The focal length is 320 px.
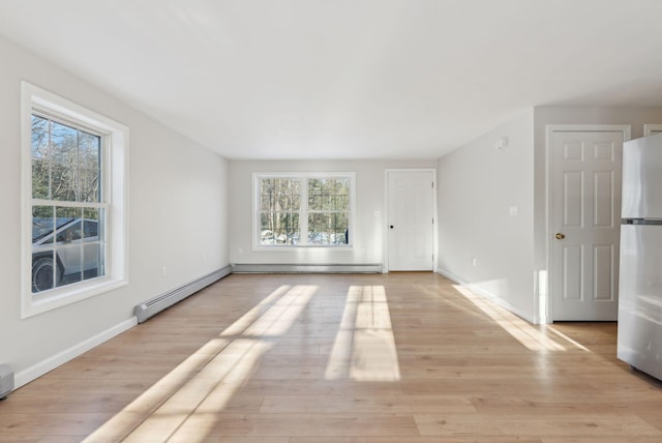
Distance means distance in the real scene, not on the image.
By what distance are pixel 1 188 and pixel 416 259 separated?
234 inches

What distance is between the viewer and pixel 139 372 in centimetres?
239

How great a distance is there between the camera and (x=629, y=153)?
2.40m

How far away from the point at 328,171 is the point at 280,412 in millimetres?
5041

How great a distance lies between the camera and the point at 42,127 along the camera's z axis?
2.51 metres

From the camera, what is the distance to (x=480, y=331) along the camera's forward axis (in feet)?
10.5

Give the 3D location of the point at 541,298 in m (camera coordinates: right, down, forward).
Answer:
(2.26, 0.83, 3.44)

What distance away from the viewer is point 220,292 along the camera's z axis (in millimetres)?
4883

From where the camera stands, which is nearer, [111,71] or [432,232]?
[111,71]

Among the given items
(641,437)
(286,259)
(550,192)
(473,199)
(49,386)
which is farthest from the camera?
(286,259)

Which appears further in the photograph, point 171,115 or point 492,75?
point 171,115

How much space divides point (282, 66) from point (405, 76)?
39.5 inches

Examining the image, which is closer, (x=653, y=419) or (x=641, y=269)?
(x=653, y=419)

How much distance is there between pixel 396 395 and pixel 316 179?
497 cm

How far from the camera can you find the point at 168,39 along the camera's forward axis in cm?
209

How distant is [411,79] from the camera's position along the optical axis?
270 cm

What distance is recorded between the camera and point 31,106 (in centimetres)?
234

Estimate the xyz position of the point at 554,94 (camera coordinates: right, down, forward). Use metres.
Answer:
(2.15, -1.22, 3.08)

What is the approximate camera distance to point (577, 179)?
3.45 m

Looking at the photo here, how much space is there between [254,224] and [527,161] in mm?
4805

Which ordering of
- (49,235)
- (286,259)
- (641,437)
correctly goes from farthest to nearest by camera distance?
1. (286,259)
2. (49,235)
3. (641,437)

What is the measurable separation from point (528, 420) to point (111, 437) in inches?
90.1

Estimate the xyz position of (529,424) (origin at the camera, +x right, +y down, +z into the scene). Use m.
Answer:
(1.10, 1.13, 1.78)
